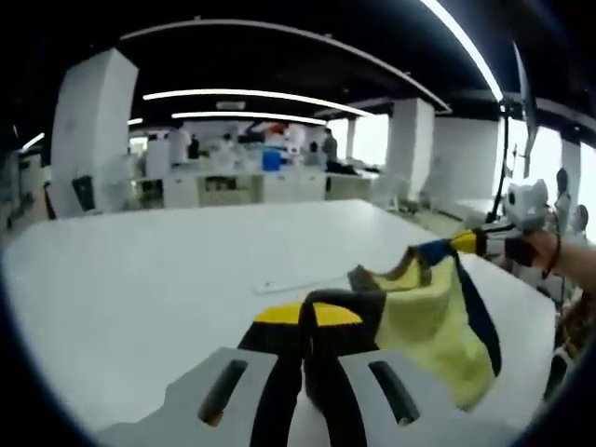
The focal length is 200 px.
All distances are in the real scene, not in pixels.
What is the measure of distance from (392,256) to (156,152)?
7.270 feet

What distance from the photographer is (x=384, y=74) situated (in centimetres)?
275.7

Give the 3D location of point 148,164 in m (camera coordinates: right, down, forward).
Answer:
(-1.644, -0.563, 1.531)

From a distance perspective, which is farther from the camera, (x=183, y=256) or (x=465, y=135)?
(x=465, y=135)

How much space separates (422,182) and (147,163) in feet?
15.128

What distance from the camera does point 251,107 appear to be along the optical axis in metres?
5.274

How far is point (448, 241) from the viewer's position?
25.5cm

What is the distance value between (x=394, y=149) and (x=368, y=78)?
5.336ft

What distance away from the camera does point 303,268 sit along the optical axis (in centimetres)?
43.8

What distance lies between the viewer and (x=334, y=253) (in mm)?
514

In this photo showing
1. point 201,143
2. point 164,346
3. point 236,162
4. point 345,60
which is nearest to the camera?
point 164,346

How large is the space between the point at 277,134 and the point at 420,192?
14.087ft

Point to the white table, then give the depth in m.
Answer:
(141, 279), 0.300 m

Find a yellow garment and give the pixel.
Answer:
[428,320]

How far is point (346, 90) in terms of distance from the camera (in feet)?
12.762

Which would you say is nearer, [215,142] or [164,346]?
[164,346]

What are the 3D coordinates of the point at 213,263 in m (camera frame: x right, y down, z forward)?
(-0.214, 0.105, 0.419)

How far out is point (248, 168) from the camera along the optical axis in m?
2.162

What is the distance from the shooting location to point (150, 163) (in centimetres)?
154.1
